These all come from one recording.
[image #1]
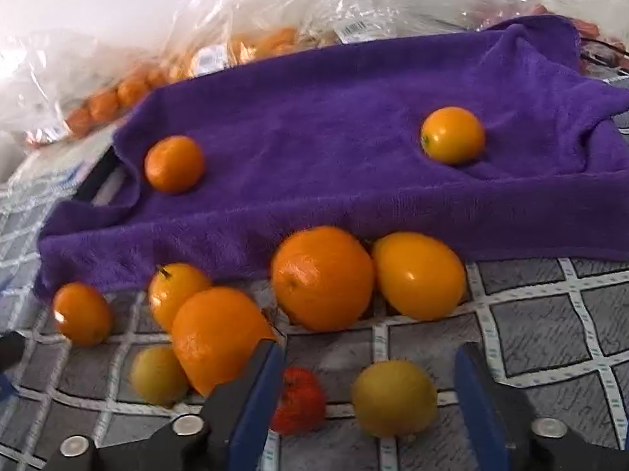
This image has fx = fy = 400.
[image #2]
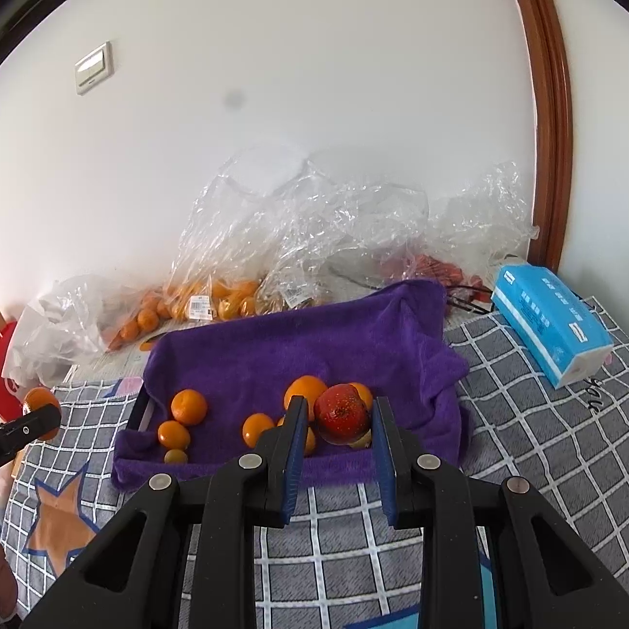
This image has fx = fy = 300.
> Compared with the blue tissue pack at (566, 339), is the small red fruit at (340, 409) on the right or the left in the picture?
left
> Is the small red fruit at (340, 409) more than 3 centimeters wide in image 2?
No
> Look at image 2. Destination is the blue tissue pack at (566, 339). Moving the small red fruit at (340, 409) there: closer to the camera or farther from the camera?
farther
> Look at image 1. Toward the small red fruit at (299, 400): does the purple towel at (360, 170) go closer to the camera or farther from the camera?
closer
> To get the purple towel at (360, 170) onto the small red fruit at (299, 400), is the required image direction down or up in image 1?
down
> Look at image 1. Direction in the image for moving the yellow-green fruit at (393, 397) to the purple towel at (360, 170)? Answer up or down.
up
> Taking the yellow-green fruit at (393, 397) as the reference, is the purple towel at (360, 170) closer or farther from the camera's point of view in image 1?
farther
